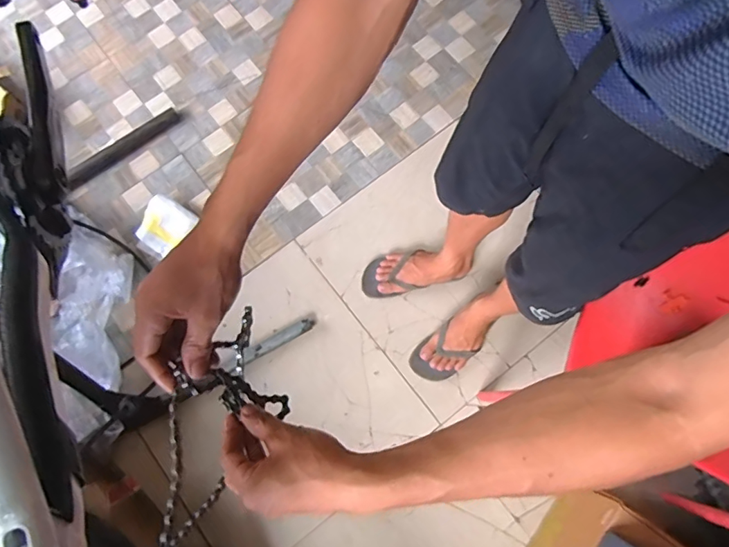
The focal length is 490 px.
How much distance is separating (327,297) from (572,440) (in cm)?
96.3

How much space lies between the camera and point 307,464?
0.38 metres

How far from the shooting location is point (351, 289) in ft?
4.17

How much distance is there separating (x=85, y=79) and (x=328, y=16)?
1360 mm

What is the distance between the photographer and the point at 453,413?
1196 millimetres

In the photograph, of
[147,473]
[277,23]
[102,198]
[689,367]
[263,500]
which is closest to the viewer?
[689,367]

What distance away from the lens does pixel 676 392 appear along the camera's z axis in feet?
1.06

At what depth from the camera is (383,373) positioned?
3.979 ft

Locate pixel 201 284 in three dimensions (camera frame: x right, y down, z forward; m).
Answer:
(-0.133, 0.009, 0.389)

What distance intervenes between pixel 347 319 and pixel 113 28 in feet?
3.70

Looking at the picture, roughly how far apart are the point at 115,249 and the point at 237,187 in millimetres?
999

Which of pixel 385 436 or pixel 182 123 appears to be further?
pixel 182 123

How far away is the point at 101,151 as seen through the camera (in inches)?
51.14

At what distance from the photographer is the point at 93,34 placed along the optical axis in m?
1.41

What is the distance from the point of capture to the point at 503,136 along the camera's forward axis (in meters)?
0.68

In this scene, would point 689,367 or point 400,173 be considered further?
point 400,173

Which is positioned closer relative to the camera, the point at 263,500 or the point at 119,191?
the point at 263,500

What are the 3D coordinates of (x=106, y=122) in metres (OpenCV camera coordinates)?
(-0.743, -0.434, 1.351)

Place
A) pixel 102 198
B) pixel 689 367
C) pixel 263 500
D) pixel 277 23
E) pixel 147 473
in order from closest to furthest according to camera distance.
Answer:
pixel 689 367 < pixel 263 500 < pixel 147 473 < pixel 102 198 < pixel 277 23

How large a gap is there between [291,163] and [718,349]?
31.7cm

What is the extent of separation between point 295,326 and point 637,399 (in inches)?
37.31

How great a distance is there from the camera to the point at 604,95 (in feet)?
1.67

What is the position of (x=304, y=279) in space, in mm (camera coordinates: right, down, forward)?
(-162, 16, 1286)
